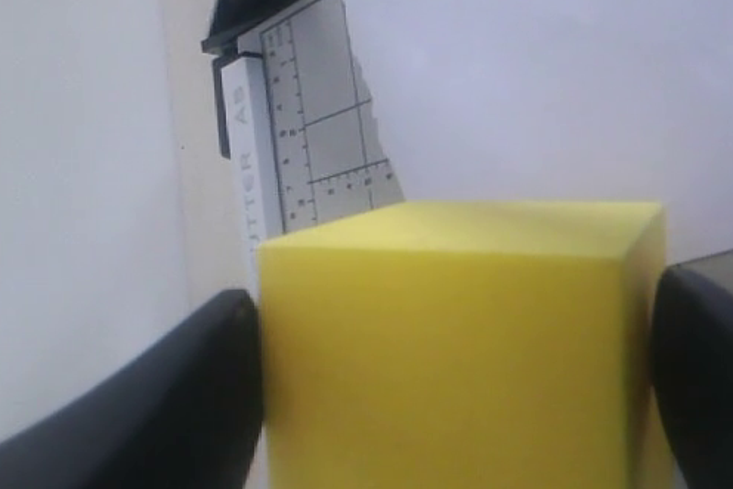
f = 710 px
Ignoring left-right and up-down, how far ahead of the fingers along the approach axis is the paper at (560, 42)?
74 mm or so.

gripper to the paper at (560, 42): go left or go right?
I'd say right.

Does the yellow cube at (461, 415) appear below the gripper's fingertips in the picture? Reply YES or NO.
YES.

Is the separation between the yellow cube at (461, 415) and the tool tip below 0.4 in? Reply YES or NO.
NO

